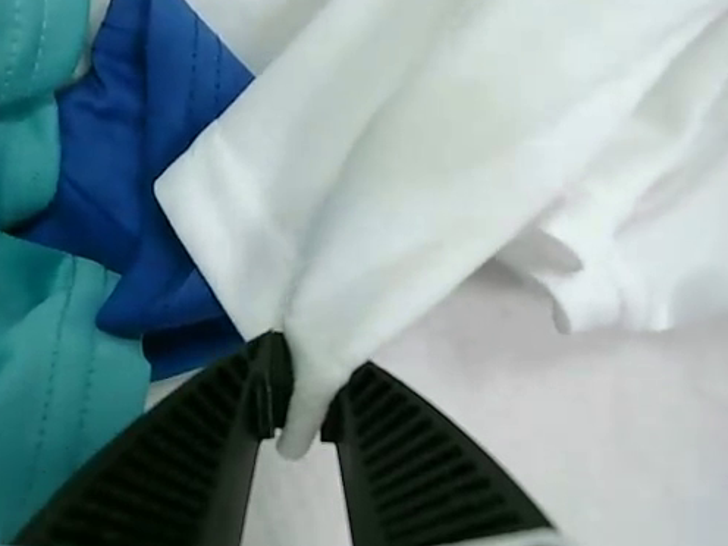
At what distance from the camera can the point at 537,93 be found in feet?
0.433

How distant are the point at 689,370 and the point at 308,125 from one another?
0.110 m

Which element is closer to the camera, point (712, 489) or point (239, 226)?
point (239, 226)

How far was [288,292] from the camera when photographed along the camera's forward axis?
137 millimetres

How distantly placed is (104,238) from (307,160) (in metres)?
0.056

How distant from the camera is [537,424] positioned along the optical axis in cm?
17.5

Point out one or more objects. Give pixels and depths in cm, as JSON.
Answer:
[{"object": "blue shirt", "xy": [159, 131], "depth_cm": 14.9}]

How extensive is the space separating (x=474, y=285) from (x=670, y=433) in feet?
0.201

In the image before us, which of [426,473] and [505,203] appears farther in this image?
[505,203]

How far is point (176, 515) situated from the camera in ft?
0.281

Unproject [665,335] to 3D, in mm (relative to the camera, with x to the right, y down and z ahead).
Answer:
(73, 15, 166)

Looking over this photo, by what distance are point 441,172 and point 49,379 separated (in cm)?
8.4

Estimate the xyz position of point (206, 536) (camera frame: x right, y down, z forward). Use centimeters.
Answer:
(-2.0, 3.3, 8.4)

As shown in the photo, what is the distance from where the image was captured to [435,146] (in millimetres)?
132

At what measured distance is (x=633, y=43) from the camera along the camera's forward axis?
0.132 metres

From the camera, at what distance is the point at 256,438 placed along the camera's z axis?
0.115 m

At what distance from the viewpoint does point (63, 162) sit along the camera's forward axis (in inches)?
6.16

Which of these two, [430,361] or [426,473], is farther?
[430,361]
